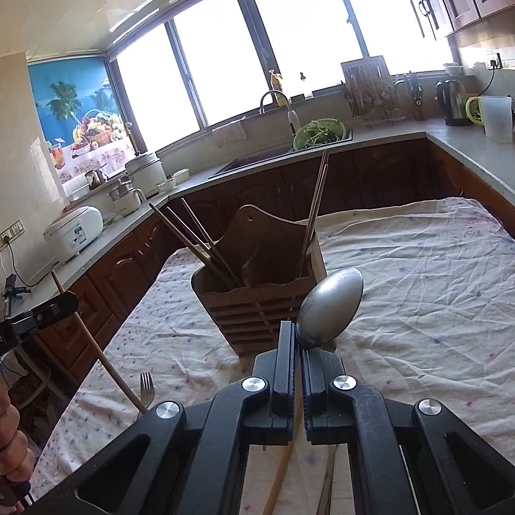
Q: For a two-finger grasp, how wide is the metal spoon @ (328, 308)?
A: 0.020 m
Q: distance camera the metal spoon @ (328, 308)
A: 0.102 m
Q: I need the length of the metal spoon @ (328, 308).
A: 0.038 m
